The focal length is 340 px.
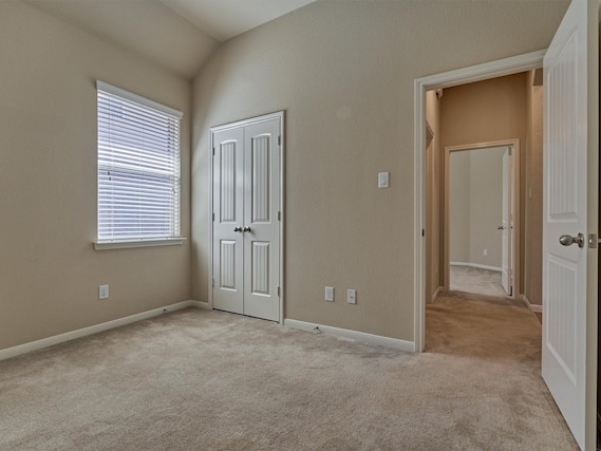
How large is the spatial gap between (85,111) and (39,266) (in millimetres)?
1352

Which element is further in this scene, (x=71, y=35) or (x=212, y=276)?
(x=212, y=276)

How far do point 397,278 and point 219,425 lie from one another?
164 centimetres

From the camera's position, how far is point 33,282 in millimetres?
2604

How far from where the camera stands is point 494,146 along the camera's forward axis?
446 cm

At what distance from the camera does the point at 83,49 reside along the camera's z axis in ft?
9.48

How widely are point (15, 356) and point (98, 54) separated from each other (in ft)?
8.43

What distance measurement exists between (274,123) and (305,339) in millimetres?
2031

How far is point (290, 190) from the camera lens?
3.17m

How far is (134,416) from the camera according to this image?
169 cm

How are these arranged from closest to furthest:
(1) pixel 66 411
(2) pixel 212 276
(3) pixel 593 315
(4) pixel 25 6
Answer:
(3) pixel 593 315 < (1) pixel 66 411 < (4) pixel 25 6 < (2) pixel 212 276

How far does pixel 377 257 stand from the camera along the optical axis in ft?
8.97

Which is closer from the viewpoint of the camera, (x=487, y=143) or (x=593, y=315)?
(x=593, y=315)

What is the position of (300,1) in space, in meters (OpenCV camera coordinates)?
(0.00, -2.03, 3.03)

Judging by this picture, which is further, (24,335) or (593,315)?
(24,335)

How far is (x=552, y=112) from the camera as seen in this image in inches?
73.6

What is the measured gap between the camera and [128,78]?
325 centimetres

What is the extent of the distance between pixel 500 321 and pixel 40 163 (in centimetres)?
432

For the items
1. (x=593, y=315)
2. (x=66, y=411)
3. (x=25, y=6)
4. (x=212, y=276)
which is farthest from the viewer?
(x=212, y=276)

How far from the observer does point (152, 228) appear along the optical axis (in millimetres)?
3532

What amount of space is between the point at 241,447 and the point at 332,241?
1790mm

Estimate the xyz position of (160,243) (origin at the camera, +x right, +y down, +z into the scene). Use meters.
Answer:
(-1.49, 0.19, 3.56)

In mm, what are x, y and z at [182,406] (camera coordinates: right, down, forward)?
(-633, 967, 1795)
